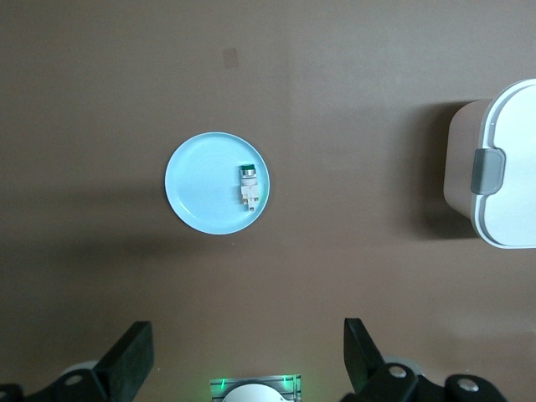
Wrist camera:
* **the blue plate at pixel (203,167) measured width:** 18.5 cm
* **range to the blue plate at pixel (203,167):** 58.0 cm
